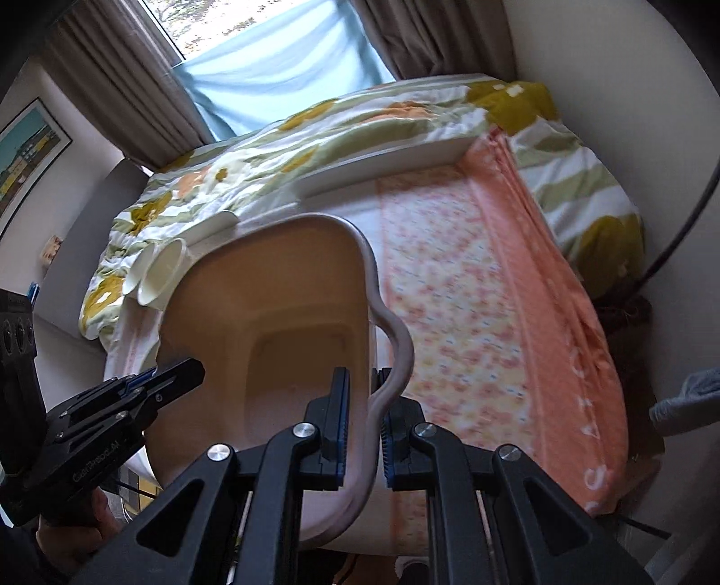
(1) Compare the surface at 534,442 with the flowered quilt near 342,149: which one is closer to the camera?
Solution: the surface at 534,442
(2) How much larger is the depth of the surface at 524,286 than that of the surface at 327,373? Roughly is fine.
Solution: ~49 mm
(3) What's the depth to the surface at 379,146? Roughly is fine.
Solution: ~603 mm
(4) The surface at 264,360 closer than 100 mm to the lens?
Solution: no
